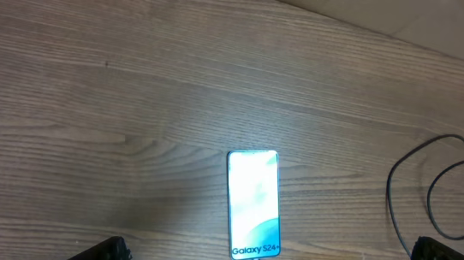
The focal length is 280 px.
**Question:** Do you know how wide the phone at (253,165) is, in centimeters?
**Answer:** It's about 7.4cm across.

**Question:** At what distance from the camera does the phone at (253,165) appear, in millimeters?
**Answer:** The phone at (253,165) sits about 411mm away.

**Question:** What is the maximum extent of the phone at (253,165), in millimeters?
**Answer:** 157mm.

